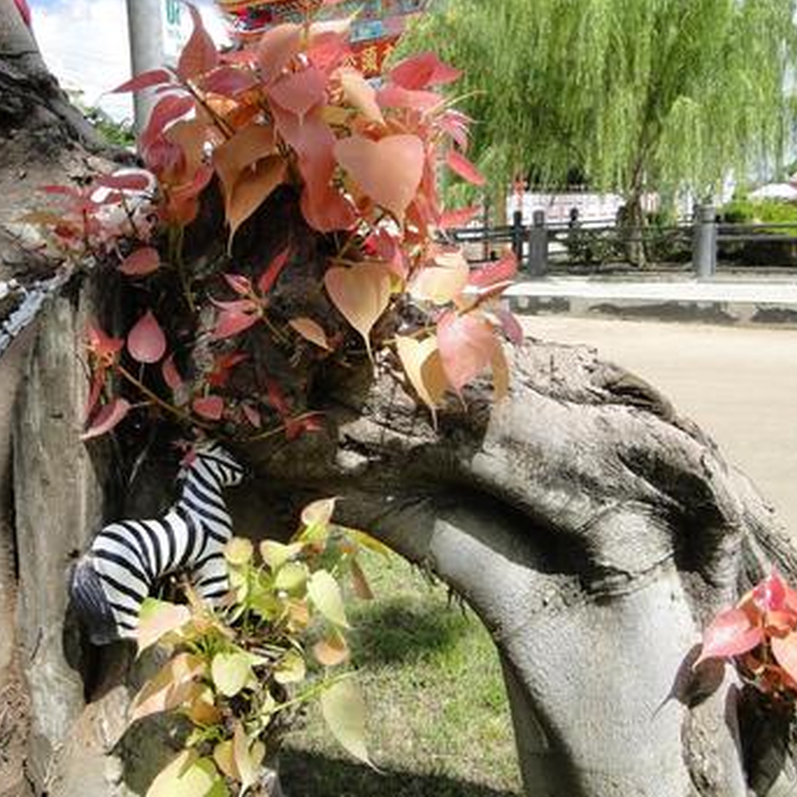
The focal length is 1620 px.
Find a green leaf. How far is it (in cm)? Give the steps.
Position in the image: (347, 716)
Edge pixels: (335, 684), (368, 765)
Size in the image = sqrt((368 - 335)^2 + (765 - 684)^2) = 87 px
Physical size: about 8.4 cm
Depth = focal length * physical size / size in the image = 1620 * 8.4 / 87 = 156.4 cm
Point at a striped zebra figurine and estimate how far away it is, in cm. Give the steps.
Position in the image: (159, 549)
Edge pixels: (84, 623), (242, 468)
Size in the image = sqrt((242 - 84)^2 + (623 - 468)^2) = 221 px
Physical size: about 21.9 cm
Depth = focal length * physical size / size in the image = 1620 * 21.9 / 221 = 160.5 cm
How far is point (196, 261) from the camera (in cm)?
164.0
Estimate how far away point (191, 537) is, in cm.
162.5
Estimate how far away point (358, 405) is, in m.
1.691
